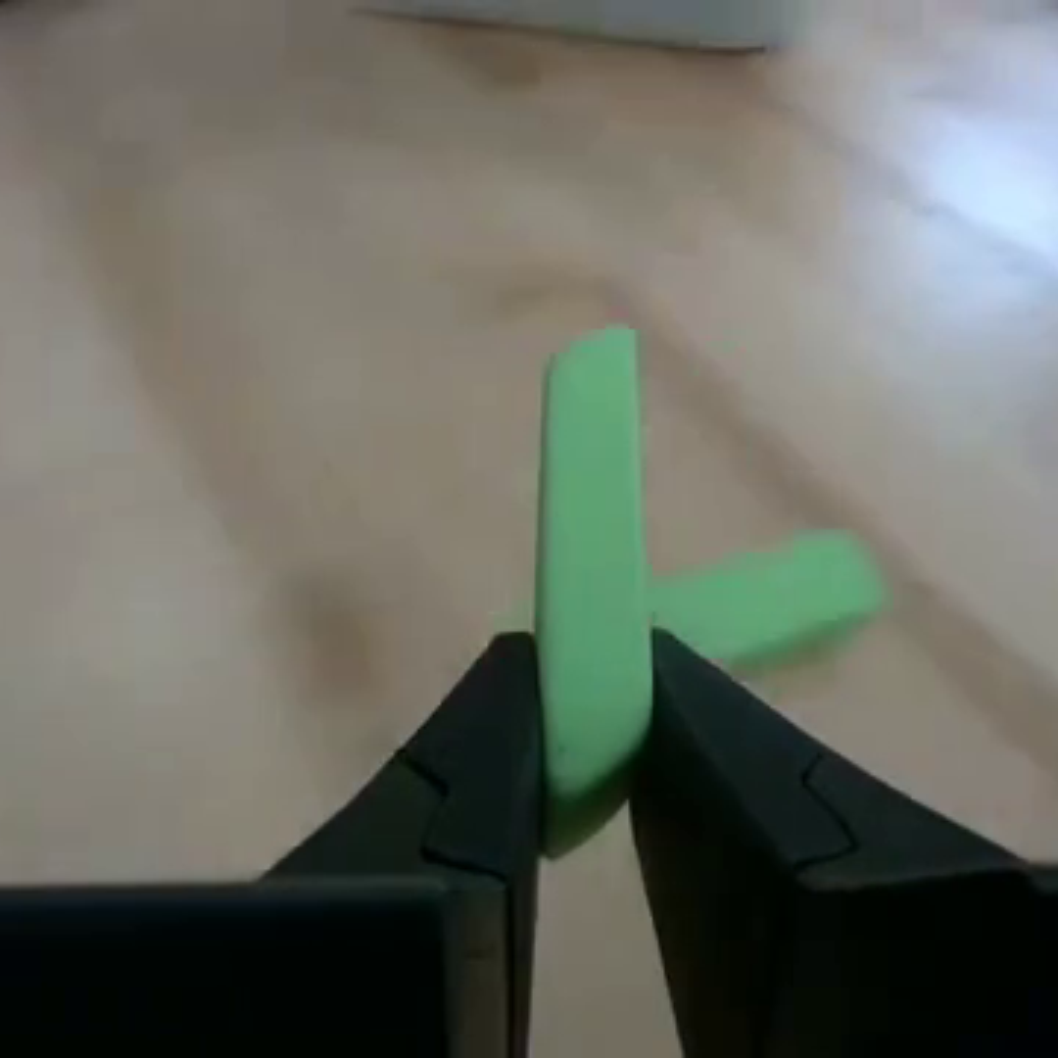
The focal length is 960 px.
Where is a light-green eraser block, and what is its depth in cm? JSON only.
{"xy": [592, 556], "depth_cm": 10.1}
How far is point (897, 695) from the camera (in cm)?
18.9
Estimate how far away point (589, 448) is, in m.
0.113
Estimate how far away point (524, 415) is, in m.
0.242
